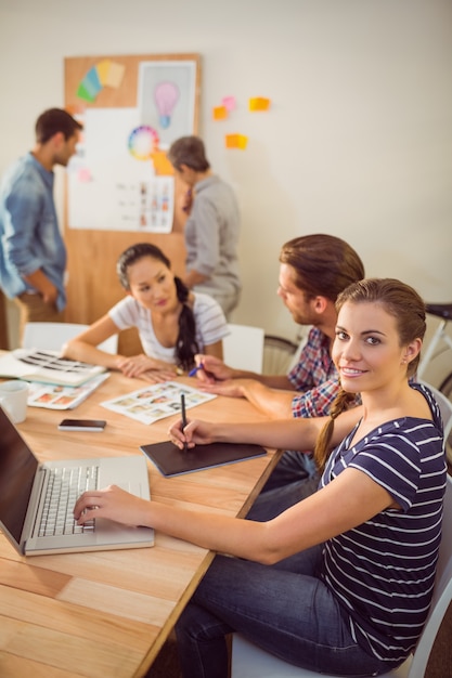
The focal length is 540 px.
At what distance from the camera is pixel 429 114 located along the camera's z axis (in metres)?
2.85

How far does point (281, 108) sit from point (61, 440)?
8.07 feet

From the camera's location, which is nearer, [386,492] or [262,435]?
[386,492]

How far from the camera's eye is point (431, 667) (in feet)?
5.30

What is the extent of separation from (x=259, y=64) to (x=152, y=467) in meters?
2.65

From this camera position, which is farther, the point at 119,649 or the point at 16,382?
the point at 16,382

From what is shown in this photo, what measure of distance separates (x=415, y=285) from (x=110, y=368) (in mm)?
1924

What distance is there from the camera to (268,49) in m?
3.04

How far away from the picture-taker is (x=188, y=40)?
10.4ft

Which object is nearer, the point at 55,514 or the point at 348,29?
the point at 55,514

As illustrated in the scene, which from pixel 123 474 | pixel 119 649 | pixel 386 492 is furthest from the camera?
pixel 123 474

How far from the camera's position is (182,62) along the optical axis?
10.4ft

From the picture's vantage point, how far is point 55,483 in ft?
3.71

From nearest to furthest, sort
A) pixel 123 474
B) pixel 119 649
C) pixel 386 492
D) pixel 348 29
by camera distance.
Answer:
pixel 119 649, pixel 386 492, pixel 123 474, pixel 348 29

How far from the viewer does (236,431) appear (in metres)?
1.37

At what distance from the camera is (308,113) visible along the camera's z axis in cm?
305

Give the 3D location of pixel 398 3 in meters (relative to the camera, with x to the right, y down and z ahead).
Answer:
(0.90, -1.75, 2.79)

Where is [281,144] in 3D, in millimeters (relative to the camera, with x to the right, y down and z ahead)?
(324, -1141, 3139)

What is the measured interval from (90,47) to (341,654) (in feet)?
11.8

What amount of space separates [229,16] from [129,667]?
10.8 ft

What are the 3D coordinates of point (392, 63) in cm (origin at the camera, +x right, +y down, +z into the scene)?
(89, -147, 285)

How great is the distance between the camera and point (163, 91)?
127 inches

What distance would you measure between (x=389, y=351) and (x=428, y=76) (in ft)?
7.96
